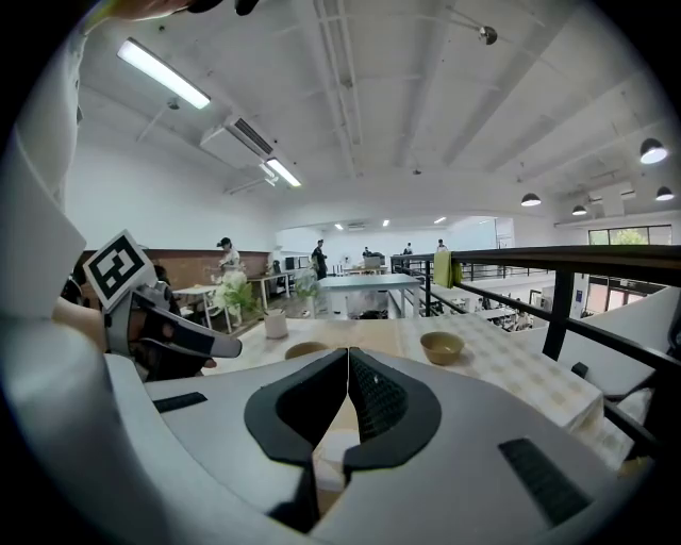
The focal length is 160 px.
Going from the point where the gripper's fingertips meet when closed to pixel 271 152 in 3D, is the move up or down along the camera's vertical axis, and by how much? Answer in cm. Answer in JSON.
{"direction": "up", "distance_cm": 201.3}

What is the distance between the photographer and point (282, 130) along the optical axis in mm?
2154

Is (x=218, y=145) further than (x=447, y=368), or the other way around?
(x=218, y=145)

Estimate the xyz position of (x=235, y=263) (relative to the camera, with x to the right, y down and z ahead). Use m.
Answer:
(-2.153, -0.174, 2.718)

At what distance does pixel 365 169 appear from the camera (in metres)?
3.828

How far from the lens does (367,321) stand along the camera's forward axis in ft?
2.181

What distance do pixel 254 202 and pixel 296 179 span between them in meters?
1.482

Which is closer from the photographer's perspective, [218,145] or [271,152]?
[218,145]

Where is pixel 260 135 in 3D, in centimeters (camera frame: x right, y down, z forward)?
(-125.4, -195.8, 171.4)

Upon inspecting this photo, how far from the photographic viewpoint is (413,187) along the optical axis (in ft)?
12.206

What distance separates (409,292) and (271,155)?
10.517 ft

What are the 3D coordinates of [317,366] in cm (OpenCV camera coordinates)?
(-1.7, 5.3, 8.2)

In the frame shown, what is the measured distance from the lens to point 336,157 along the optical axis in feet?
10.408

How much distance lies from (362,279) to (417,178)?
344.8 cm

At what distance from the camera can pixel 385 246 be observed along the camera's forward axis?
17.144 ft

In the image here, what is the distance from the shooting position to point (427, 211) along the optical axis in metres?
3.790

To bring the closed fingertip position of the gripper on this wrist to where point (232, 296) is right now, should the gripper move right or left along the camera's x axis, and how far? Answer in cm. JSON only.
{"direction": "left", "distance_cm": 37.2}

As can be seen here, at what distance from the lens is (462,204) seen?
139.60 inches

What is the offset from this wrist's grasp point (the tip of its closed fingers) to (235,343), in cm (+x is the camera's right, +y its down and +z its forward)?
(-12.0, 2.7, 4.5)

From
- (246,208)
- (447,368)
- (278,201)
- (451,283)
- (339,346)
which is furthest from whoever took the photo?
(278,201)

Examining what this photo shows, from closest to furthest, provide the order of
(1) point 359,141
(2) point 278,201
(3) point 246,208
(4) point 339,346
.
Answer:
1. (4) point 339,346
2. (1) point 359,141
3. (3) point 246,208
4. (2) point 278,201

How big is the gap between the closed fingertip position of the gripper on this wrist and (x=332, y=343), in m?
0.434

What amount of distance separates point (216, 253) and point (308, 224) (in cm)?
247.2

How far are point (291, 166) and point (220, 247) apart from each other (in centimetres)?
225.7

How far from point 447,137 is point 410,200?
173.6cm

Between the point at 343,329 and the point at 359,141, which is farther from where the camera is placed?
the point at 359,141

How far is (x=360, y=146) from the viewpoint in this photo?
282.9 cm
